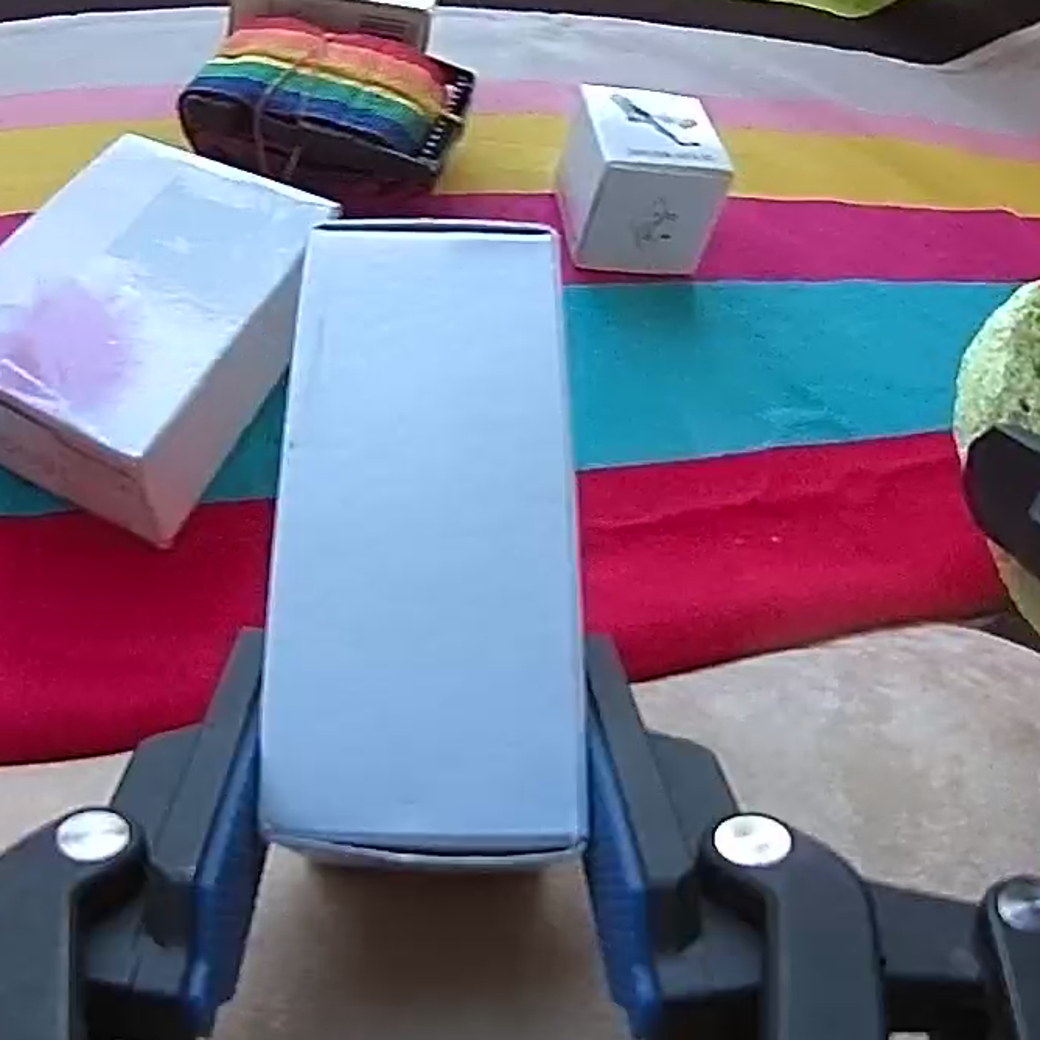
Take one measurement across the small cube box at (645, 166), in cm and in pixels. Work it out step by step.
Physical span ≈ 5.6 cm
Edge pixels: (636, 276), (652, 91)
Span in pixels = √((652 − 636)² + (276 − 91)²) = 186 px
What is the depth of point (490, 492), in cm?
10.7
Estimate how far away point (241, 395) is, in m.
0.209
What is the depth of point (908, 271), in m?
0.309
